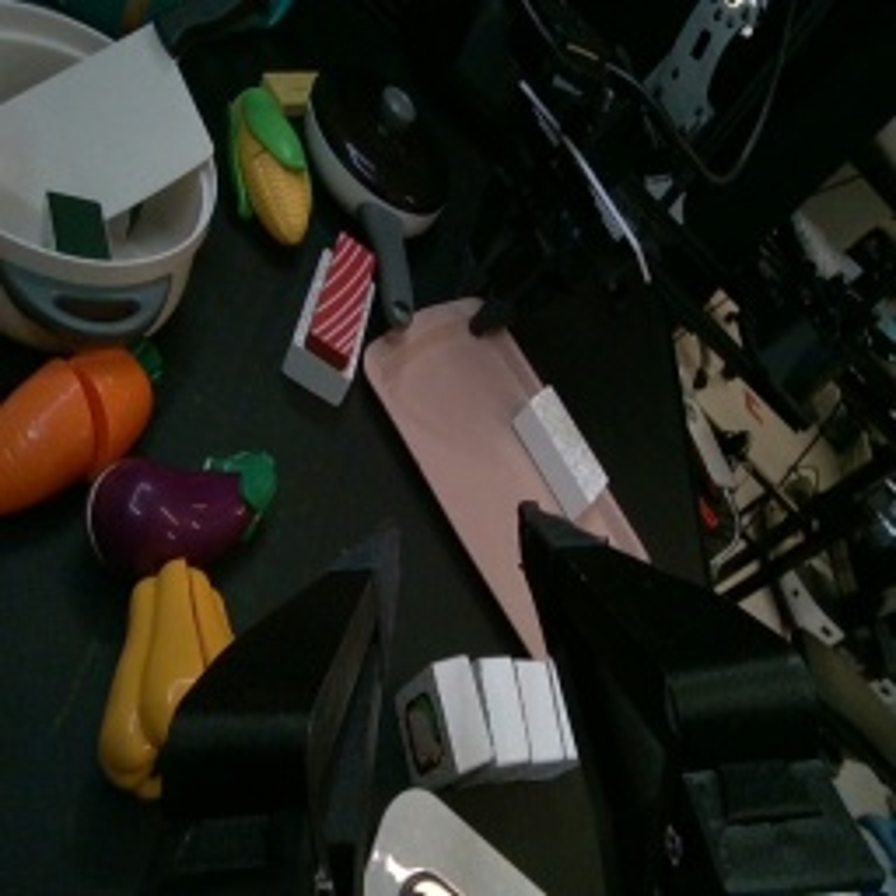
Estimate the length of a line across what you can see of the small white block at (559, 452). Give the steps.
Real size ≈ 3.5 cm
Edge pixels: (540, 465), (582, 439)
Size in pixels = sqrt((582 - 540)^2 + (465 - 439)^2) = 49 px
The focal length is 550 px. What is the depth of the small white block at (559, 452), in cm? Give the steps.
Distance from the camera = focal length * real size / size in pixels = 550 * 3.5 / 49 = 39.3 cm
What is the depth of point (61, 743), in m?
0.193
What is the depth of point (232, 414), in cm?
28.6
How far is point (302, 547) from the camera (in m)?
0.276
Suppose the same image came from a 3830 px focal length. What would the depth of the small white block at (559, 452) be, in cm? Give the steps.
Distance from the camera = focal length * real size / size in pixels = 3830 * 3.5 / 49 = 273.6 cm
